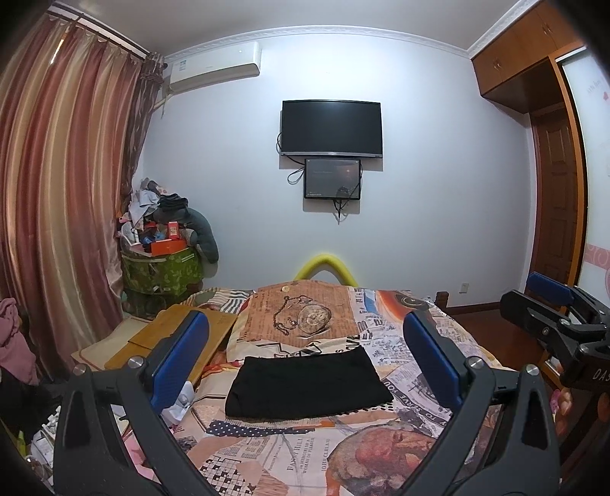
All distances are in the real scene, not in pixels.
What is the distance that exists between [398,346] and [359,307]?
31.4 cm

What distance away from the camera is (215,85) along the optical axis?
5.067ft

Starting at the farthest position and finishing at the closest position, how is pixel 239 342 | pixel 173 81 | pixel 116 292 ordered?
1. pixel 173 81
2. pixel 116 292
3. pixel 239 342

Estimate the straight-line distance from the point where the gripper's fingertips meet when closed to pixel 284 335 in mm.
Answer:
684

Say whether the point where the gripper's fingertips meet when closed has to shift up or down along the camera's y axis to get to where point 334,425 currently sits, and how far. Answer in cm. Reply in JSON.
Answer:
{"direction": "down", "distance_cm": 28.5}

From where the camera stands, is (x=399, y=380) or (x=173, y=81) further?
(x=173, y=81)

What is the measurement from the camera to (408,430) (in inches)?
10.89

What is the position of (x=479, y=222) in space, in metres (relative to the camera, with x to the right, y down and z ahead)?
(1.491, -0.207, 1.603)

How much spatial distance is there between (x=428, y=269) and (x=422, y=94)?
1450 millimetres

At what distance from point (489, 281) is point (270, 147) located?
225.5 centimetres

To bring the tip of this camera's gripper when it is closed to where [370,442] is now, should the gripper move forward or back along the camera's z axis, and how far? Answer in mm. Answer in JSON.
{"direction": "forward", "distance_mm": 132}

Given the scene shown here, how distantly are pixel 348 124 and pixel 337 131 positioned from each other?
94 millimetres

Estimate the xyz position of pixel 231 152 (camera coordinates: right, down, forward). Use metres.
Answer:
(-0.574, -0.726, 1.650)

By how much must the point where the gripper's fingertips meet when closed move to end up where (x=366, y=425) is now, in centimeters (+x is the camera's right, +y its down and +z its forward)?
(10.6, 27.8, 18.1)

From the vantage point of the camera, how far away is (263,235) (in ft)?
5.755

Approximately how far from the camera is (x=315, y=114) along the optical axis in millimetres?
1485

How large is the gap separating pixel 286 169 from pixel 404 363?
4.895 feet

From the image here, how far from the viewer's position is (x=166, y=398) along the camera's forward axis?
0.064 metres

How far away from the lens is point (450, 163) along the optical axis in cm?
153.6

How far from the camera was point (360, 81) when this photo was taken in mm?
1464

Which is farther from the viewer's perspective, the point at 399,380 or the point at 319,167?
the point at 319,167

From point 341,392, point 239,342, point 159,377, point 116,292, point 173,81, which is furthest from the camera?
point 173,81

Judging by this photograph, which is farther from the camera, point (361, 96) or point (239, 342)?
point (361, 96)

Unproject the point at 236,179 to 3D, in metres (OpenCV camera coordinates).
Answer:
(-0.528, -0.510, 1.687)

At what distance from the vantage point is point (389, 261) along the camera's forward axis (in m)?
1.723

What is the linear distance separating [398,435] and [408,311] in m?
0.640

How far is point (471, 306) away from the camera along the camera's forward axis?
1738mm
